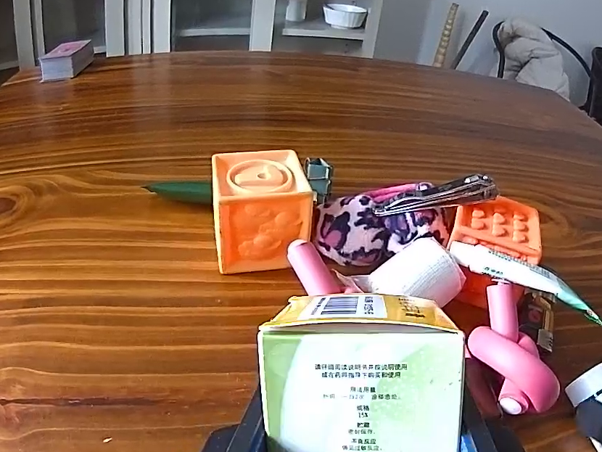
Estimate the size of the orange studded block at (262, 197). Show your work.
Actual size: about 7.1 cm
Endpoints: (260, 152), (267, 269)
Apparent size = sqrt((267 - 260)^2 + (269 - 152)^2) = 117 px
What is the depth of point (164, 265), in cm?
25.3
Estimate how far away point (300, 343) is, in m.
0.089
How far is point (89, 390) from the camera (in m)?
0.182
